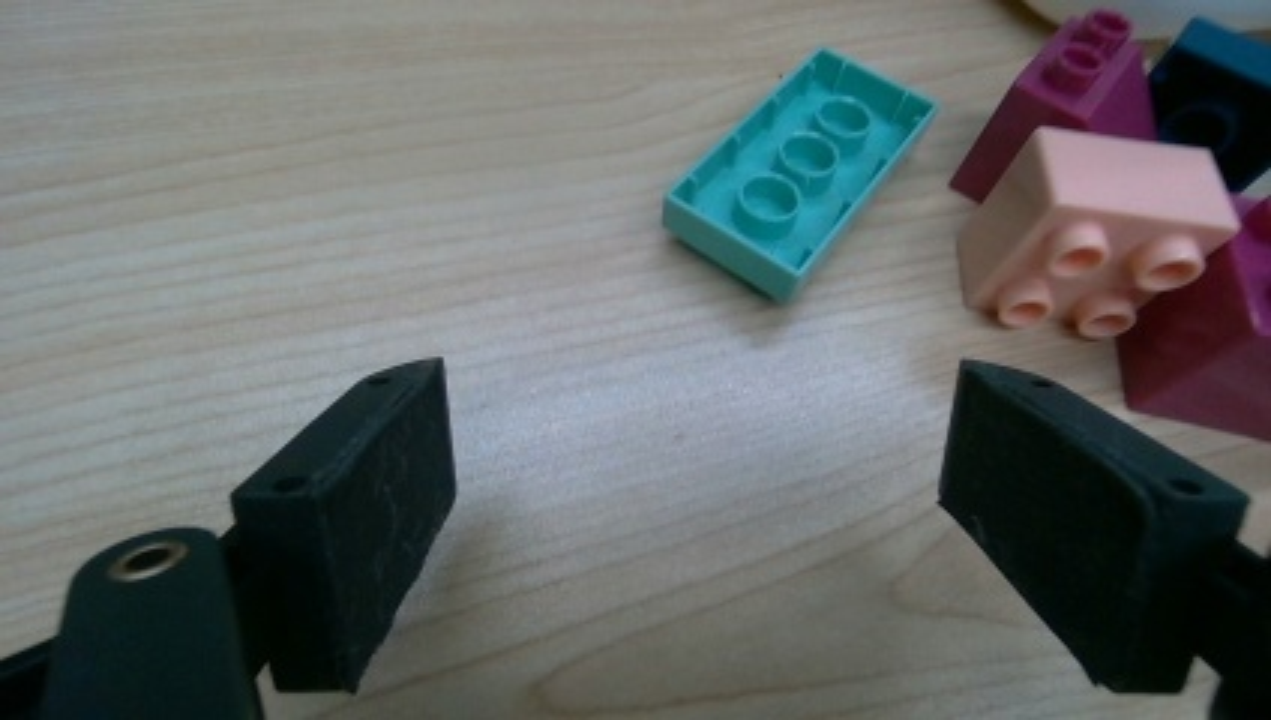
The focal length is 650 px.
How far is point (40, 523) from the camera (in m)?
0.104
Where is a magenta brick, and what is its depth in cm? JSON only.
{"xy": [1194, 352], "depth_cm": 11.5}
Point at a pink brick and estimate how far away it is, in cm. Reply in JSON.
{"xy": [1104, 217], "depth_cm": 11.0}
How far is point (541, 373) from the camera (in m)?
0.123
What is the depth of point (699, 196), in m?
0.138
